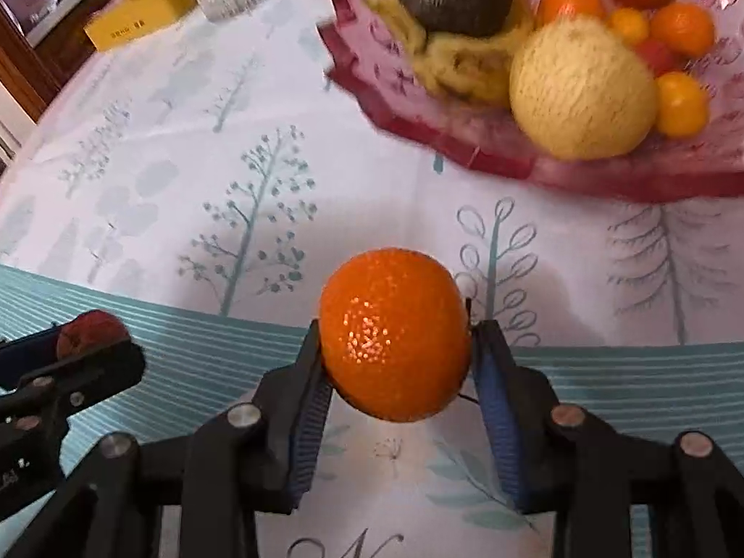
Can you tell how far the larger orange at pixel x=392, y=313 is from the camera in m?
I'd say 0.095 metres.

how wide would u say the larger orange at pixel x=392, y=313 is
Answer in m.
Approximately 0.035 metres.

